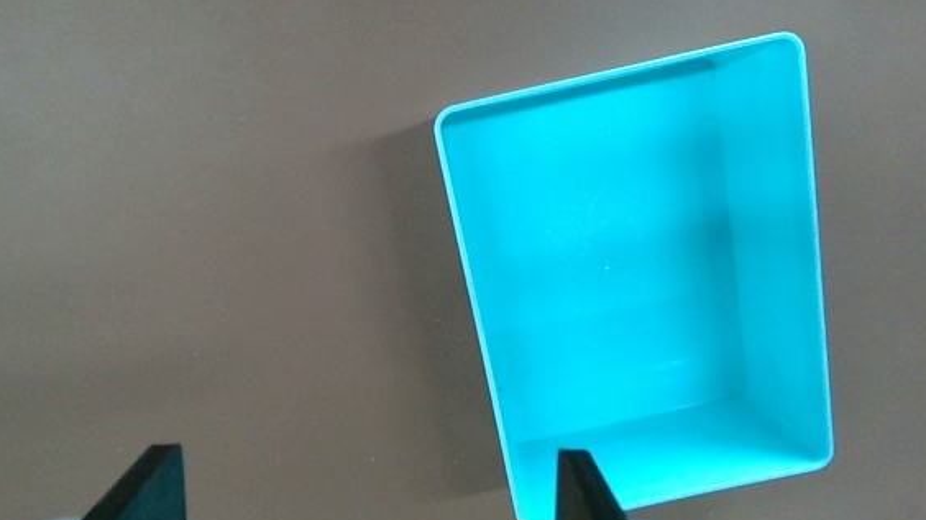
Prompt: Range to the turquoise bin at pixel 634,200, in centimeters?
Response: 52.0 cm

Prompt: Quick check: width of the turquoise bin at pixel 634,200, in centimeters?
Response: 25.7 cm

